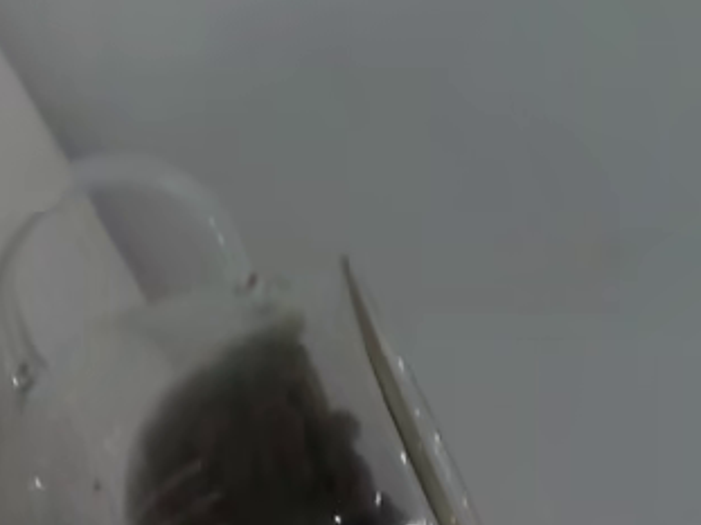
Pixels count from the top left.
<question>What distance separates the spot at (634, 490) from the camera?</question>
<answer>~56.1 centimetres</answer>
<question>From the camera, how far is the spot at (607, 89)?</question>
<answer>~47.9 centimetres</answer>
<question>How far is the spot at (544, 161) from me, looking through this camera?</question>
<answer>~48.7 centimetres</answer>
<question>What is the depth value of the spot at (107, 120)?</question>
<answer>~45.0 centimetres</answer>
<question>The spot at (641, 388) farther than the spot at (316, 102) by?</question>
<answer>~7.8 centimetres</answer>
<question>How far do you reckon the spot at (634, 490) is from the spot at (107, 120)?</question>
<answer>~26.1 centimetres</answer>
